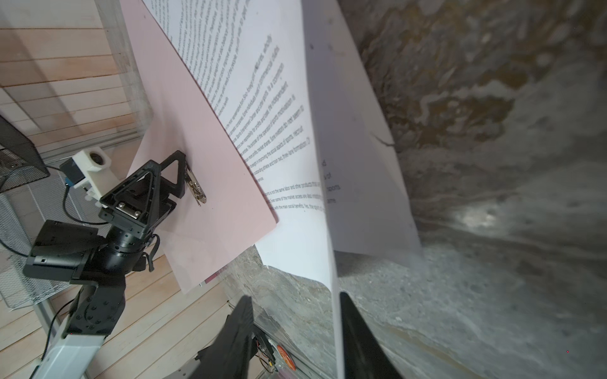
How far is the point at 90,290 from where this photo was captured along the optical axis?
0.32m

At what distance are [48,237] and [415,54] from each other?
438 mm

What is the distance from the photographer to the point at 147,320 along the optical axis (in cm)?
72.8

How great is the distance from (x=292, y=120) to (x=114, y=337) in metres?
0.94

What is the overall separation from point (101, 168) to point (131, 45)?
18.3 cm

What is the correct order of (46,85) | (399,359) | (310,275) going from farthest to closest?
(46,85), (310,275), (399,359)

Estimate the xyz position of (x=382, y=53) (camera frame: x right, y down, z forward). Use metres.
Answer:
(0.033, -0.044, 0.074)

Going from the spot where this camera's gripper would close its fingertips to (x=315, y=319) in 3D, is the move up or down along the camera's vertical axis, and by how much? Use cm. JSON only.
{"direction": "down", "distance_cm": 7.8}

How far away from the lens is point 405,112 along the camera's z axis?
0.08 metres

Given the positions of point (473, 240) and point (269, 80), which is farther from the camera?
point (269, 80)

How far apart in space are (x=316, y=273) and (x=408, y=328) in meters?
0.07

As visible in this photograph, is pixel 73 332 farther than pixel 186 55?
Yes

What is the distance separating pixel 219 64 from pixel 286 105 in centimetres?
7.1

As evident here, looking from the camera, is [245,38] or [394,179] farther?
[245,38]

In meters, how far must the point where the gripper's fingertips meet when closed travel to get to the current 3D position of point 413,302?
0.07

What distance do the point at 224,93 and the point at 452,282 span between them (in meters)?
0.17

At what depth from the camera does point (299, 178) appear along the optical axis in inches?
5.25

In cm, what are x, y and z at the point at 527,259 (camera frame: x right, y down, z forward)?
(7.5, 2.2, 6.7)

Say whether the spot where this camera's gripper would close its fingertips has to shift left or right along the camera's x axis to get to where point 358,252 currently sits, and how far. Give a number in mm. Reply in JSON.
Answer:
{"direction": "right", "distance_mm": 42}

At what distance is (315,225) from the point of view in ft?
0.47

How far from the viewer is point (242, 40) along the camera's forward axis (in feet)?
0.37

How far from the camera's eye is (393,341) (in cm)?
13.5

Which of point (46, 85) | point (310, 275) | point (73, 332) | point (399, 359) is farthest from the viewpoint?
point (46, 85)

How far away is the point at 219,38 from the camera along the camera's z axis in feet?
0.42

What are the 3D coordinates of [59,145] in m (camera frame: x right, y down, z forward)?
(-0.774, -0.131, 0.717)

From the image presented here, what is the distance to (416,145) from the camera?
78mm

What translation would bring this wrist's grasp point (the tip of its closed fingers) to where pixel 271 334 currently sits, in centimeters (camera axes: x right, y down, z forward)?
(-3.4, 23.5, 34.0)
